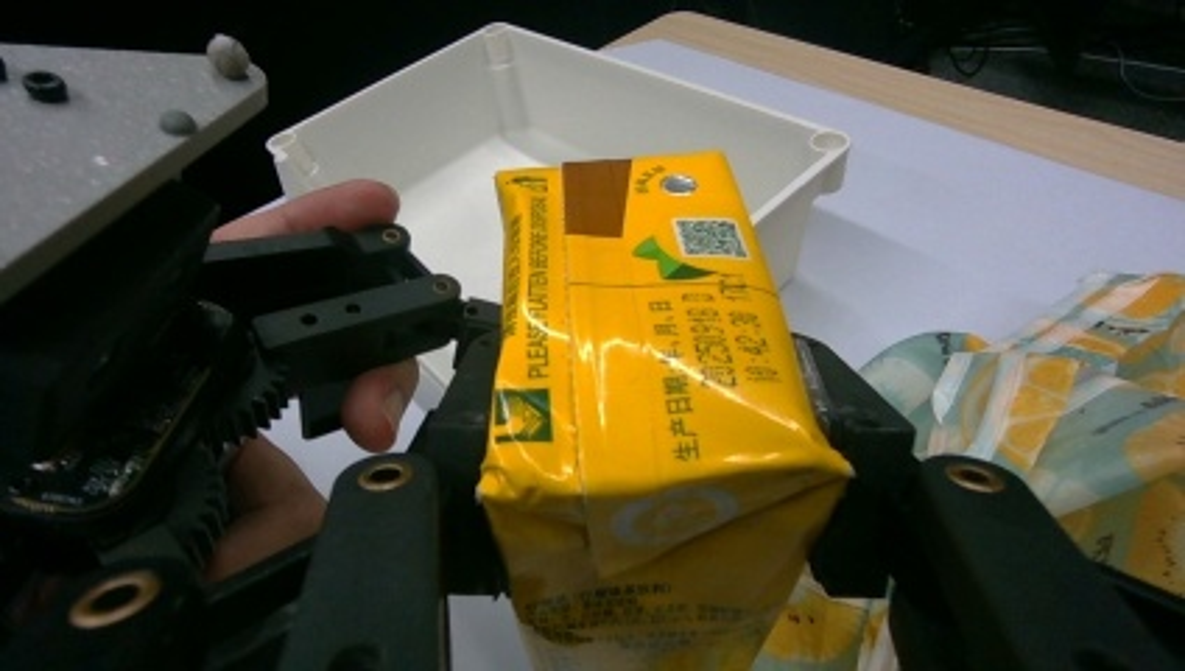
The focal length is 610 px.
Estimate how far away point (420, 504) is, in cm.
6.0
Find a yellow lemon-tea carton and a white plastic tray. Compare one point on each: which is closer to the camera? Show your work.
Yellow lemon-tea carton: at (663, 471), depth ≈ 6.1 cm
White plastic tray: at (515, 102), depth ≈ 47.6 cm
Depths: 6.1 < 47.6
Answer: yellow lemon-tea carton
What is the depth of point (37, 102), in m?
0.10
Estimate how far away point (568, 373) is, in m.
0.07
